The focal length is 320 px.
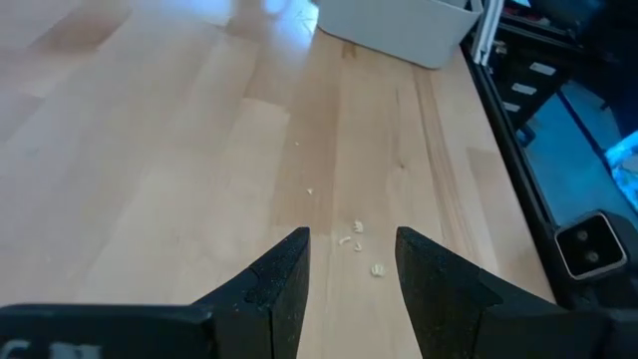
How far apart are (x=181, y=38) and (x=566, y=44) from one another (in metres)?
0.609

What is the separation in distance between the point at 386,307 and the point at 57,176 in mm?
244

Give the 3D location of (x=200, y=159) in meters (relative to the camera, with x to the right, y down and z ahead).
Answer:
(-0.096, -0.019, 0.255)

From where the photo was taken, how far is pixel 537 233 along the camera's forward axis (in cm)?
29.3

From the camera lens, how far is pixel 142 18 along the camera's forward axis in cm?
34.3

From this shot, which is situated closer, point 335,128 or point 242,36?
point 335,128

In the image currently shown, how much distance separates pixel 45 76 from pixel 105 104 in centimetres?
5.6

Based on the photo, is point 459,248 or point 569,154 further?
point 569,154

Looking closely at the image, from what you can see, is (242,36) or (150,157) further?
(242,36)

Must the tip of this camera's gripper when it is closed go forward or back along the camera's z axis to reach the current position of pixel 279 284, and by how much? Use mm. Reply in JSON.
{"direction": "back", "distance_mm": 43}

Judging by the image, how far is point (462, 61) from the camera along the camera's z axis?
471 mm

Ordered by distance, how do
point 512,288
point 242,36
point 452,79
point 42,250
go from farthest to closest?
1. point 452,79
2. point 242,36
3. point 42,250
4. point 512,288

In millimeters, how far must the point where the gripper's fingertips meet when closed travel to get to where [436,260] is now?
36

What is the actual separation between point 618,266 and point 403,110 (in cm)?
22.6

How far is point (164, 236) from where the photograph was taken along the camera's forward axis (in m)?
0.213

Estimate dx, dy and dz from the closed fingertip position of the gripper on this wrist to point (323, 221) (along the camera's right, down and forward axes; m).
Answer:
(-0.009, 0.011, 0.138)

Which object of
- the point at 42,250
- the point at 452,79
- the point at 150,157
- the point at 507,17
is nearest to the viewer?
the point at 42,250

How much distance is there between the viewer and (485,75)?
1.494 feet

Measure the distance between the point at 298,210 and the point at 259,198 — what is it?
0.031 meters

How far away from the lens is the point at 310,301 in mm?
214

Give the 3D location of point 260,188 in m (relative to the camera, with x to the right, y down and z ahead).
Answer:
(-0.048, 0.005, 0.252)

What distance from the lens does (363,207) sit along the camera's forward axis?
0.866 ft

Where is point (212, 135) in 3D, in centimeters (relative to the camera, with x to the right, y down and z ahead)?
(-9.2, -4.0, 27.1)

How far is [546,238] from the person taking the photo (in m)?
0.285

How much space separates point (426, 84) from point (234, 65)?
232 mm

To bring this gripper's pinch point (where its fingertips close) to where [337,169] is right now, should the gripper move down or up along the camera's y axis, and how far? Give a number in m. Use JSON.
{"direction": "up", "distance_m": 0.031}

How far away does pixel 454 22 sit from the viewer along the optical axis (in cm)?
39.1
